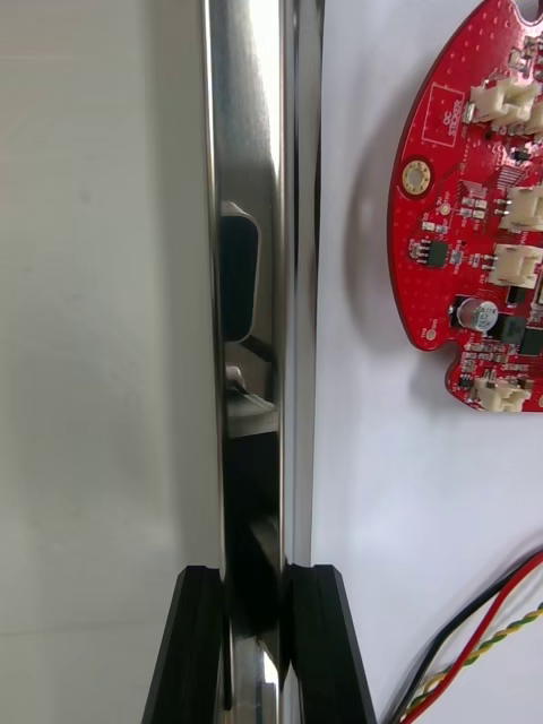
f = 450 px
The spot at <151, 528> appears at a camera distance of 4.6 inches.
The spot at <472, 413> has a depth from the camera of 5.1 inches.
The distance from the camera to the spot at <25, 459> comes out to 4.2 inches.
